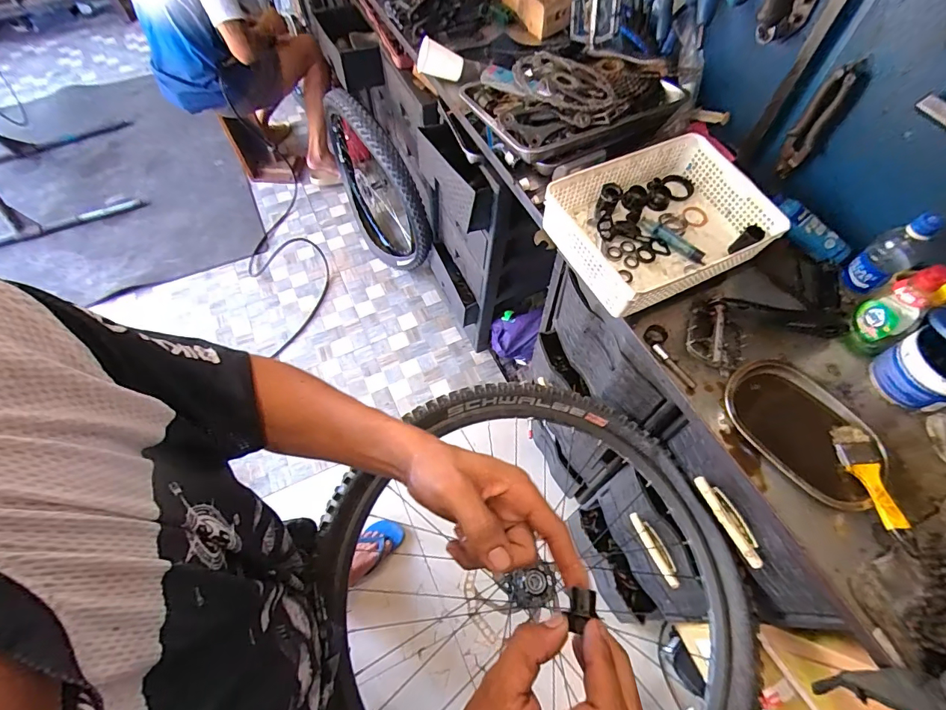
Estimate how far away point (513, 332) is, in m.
1.381
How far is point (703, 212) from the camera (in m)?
0.698
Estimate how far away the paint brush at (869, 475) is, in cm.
57.6
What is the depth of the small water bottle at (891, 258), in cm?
67.5
